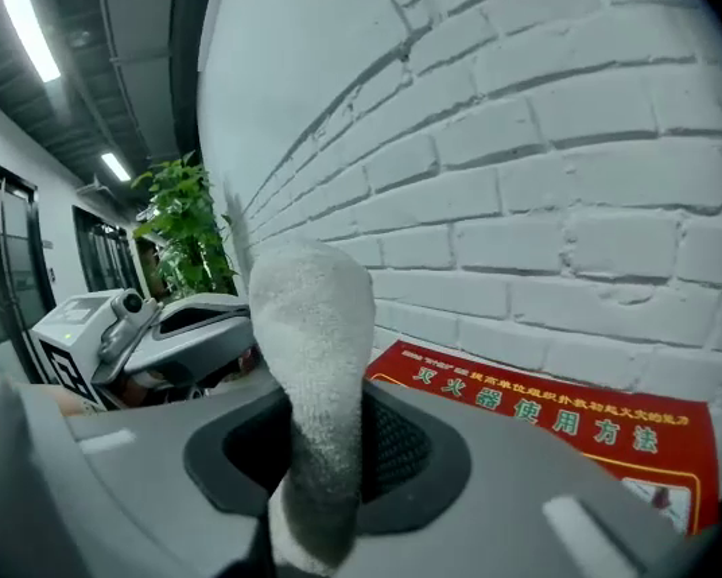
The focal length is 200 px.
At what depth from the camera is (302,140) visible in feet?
1.297

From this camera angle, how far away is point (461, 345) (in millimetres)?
291

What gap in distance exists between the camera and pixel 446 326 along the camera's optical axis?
0.992 feet

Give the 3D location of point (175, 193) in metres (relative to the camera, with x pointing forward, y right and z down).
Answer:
(0.812, -1.051, -0.555)

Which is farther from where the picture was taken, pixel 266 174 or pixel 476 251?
pixel 266 174

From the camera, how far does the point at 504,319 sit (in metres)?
0.232

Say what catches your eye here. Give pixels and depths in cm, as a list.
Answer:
- cloth (309, 346): 7.9 cm

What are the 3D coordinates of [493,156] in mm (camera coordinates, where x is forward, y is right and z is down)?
(178, 146, -138)

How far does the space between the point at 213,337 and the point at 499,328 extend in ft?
0.989

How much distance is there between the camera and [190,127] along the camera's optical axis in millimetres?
1944

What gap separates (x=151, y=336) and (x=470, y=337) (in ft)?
1.167

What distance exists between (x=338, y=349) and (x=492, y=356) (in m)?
0.267

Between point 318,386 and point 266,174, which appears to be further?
point 266,174

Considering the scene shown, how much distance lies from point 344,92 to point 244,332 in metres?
0.400

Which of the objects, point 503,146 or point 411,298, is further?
point 411,298

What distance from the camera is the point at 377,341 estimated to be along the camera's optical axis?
0.453m

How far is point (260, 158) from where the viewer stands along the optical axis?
0.592 metres

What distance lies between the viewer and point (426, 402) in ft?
0.259
